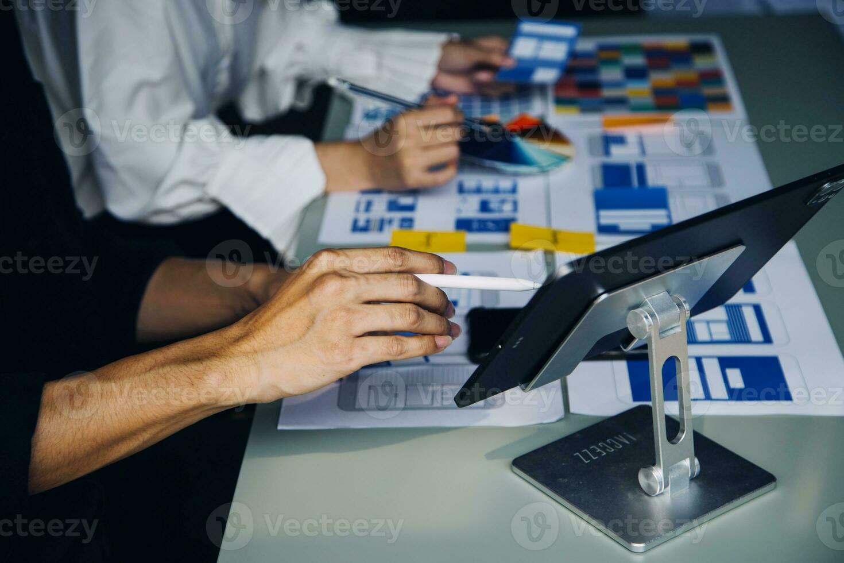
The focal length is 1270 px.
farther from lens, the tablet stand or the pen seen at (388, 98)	pen
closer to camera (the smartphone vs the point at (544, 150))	smartphone
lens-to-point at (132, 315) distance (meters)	1.007
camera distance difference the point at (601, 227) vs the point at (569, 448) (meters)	0.192
